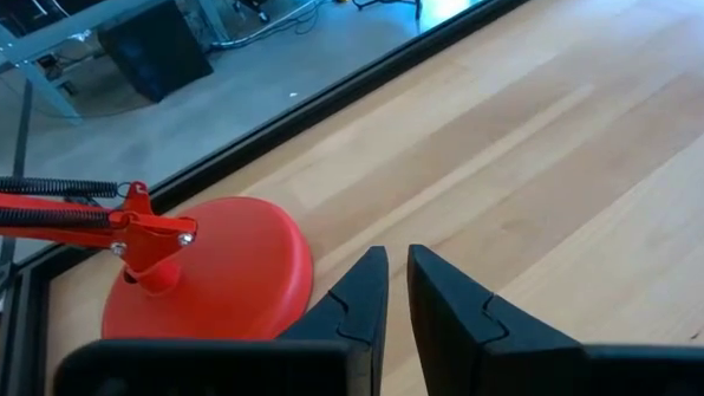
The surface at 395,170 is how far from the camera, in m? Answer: 0.321 m
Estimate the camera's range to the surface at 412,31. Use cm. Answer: 240.4 cm
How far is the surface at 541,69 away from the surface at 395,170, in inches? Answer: 7.1 in
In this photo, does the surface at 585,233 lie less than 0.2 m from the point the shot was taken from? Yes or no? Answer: No
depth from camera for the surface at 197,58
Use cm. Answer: 273.4 cm
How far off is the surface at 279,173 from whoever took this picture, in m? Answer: 0.357 m
